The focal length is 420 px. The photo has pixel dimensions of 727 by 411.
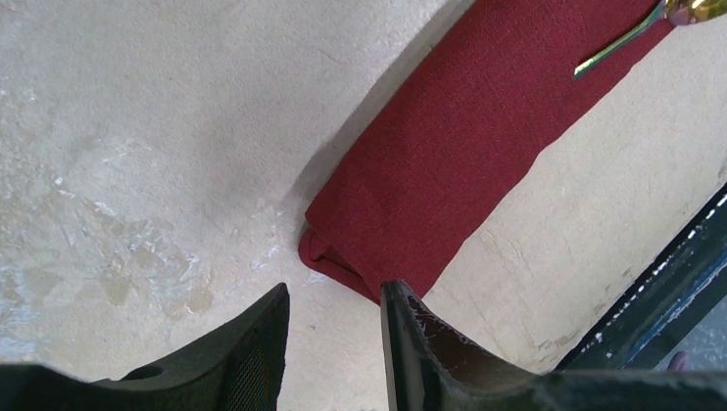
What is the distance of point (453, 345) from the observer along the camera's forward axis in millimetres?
88

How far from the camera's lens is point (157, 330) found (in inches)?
8.14

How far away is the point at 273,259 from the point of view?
21.3 centimetres

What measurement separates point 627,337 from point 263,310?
369mm

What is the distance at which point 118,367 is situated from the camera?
20.8 cm

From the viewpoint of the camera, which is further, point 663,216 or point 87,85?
point 663,216

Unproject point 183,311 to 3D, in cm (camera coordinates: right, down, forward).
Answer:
(-9.0, 5.3, 20.7)

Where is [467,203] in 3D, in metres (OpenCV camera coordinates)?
(0.051, -0.001, 0.205)

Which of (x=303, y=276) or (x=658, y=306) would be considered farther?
(x=658, y=306)

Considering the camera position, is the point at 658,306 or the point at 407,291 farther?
the point at 658,306

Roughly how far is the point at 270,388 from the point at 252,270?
4.36 inches

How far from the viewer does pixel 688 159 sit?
0.295 meters

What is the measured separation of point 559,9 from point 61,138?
205 millimetres

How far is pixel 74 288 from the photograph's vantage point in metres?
0.184

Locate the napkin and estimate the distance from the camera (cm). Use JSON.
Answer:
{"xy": [491, 126], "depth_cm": 19.3}

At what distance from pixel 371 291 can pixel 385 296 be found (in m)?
0.063

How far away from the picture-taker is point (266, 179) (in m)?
0.194

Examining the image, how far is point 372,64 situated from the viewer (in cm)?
18.9
